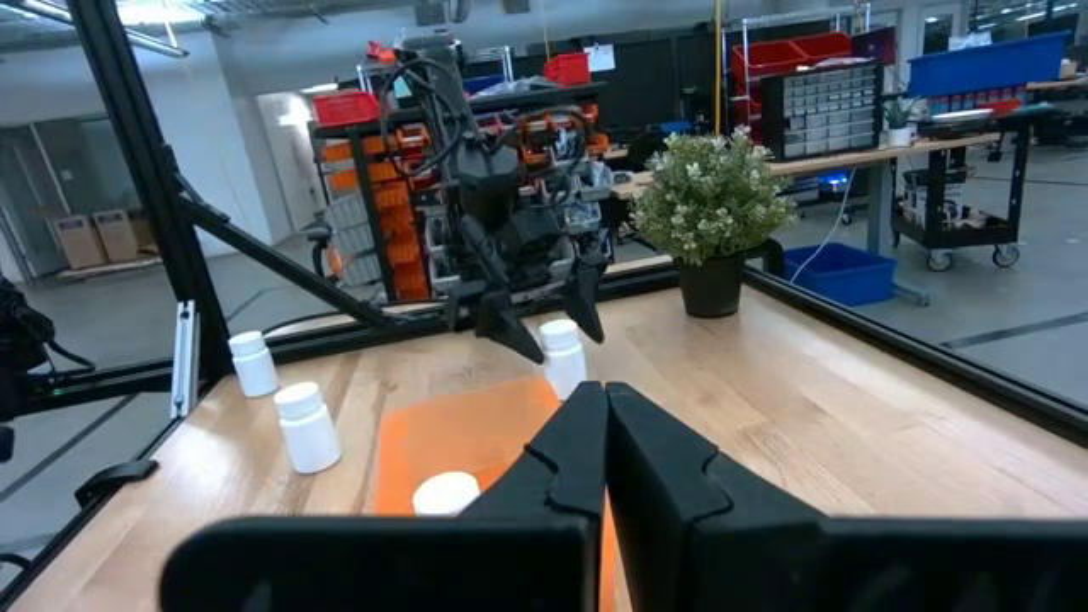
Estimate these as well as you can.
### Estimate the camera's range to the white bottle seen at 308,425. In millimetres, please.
480 millimetres.

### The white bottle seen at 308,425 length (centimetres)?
7.9 centimetres.

